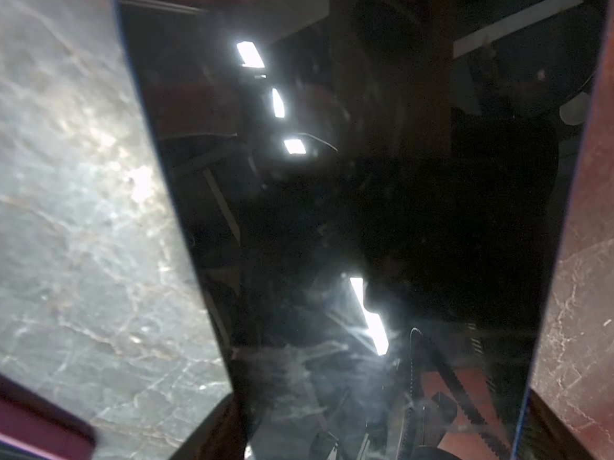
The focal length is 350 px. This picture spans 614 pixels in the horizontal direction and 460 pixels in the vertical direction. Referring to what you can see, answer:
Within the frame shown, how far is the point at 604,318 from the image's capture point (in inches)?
4.74

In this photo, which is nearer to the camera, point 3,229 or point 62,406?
point 3,229

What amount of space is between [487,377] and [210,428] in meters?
0.064

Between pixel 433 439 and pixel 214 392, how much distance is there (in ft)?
0.218

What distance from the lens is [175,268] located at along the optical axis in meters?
0.091

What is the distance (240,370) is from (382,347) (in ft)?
0.113

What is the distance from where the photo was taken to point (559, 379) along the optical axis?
0.464 feet

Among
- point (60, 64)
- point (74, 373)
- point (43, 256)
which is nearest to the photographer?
point (60, 64)

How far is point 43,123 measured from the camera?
7.1 centimetres

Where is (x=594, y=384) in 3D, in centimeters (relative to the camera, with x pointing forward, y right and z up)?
(14.8, 13.7, -7.0)

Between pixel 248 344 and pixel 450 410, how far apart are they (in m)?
0.051

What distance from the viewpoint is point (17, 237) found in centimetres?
8.4

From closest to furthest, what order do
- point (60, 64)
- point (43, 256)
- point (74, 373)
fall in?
point (60, 64), point (43, 256), point (74, 373)

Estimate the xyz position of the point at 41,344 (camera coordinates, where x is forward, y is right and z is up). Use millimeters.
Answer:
(101, -61, -25)

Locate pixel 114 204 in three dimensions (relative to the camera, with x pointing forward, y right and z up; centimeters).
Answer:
(8.1, -3.8, 0.5)

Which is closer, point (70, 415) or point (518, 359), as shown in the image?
point (518, 359)

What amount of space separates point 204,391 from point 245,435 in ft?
0.078

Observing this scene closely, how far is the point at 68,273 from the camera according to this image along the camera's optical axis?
9.0cm

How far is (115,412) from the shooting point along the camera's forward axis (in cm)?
11.9

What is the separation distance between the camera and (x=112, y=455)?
0.430 feet

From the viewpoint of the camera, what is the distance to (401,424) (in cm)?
8.8

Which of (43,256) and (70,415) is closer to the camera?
(43,256)

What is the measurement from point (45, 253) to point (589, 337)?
0.177 meters
